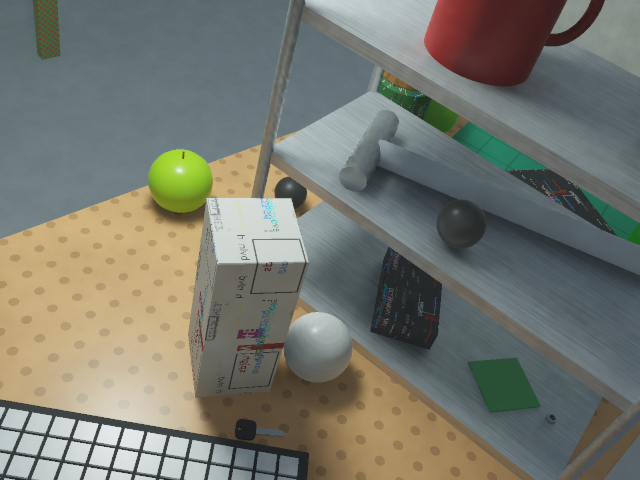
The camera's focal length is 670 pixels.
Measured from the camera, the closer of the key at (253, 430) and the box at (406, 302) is the key.
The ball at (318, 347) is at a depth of 60.9 cm.
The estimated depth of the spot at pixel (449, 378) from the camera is 67.6 cm.
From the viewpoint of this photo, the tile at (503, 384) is 68.2 cm away.
